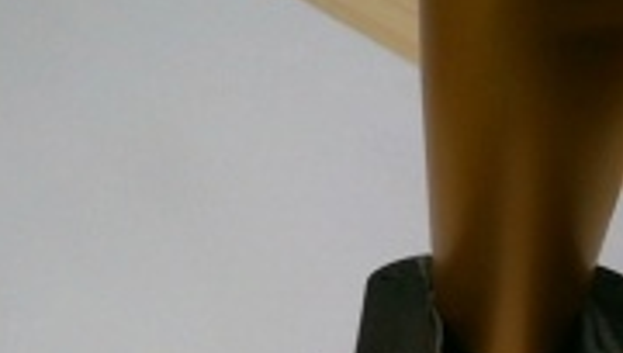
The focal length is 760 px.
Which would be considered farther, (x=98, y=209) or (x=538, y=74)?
(x=98, y=209)

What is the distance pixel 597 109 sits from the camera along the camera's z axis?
0.060 metres

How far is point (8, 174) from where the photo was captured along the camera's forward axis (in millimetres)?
450

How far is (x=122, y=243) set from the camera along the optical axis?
1.276 ft

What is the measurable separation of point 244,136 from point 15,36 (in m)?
0.212

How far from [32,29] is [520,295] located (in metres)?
0.517

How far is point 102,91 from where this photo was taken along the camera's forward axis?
47.6cm

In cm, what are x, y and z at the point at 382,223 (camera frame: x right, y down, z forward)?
(3.4, 2.2, 35.1)

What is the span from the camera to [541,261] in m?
0.072

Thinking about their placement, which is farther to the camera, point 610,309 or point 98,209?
point 98,209

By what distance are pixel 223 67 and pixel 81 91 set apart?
0.090 meters

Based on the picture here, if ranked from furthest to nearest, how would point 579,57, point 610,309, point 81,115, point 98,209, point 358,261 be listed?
point 81,115
point 98,209
point 358,261
point 610,309
point 579,57

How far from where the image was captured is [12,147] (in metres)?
0.465

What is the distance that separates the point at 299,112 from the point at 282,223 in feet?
0.241

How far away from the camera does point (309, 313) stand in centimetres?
33.0

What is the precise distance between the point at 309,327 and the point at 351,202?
0.069m

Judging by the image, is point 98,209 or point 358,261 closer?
point 358,261

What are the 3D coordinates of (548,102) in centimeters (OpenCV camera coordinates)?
(1.9, -0.6, 6.0)

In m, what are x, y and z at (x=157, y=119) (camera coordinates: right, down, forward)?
(-0.084, -0.031, 0.444)

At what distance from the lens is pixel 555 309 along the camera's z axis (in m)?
0.078

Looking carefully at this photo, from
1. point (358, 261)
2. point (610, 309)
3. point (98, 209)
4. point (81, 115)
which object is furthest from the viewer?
point (81, 115)

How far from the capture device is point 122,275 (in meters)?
0.376

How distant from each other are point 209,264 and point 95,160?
0.111 metres
